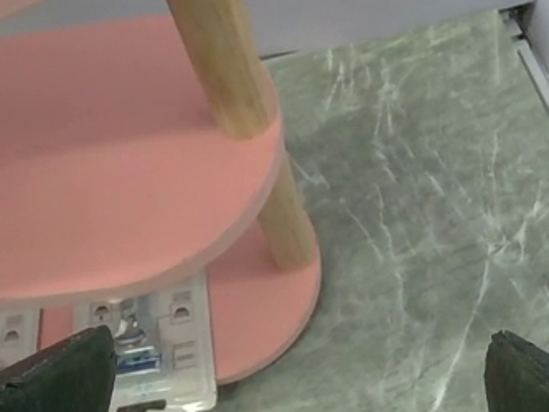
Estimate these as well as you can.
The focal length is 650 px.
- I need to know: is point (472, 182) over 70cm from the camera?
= No.
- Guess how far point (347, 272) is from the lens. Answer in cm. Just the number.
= 50.6
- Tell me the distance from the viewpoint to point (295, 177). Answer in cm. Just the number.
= 56.1
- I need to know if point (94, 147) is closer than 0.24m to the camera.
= No.
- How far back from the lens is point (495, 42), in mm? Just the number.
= 599
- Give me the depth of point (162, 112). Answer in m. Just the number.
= 0.360
